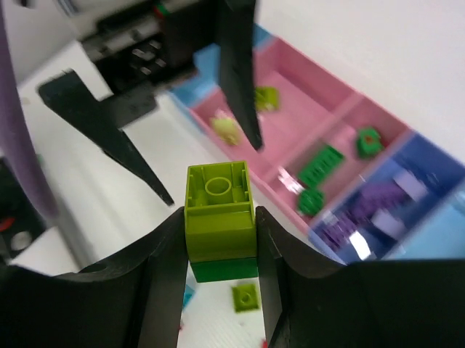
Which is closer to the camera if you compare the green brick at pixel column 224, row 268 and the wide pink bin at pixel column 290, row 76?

green brick

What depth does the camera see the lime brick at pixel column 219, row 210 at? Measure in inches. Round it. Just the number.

5

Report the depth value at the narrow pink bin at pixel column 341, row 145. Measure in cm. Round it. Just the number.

40

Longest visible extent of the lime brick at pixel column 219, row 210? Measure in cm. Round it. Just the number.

5

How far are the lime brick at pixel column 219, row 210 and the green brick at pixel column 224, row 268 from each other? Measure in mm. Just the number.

31

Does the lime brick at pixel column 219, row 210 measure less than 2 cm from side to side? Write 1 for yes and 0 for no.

0

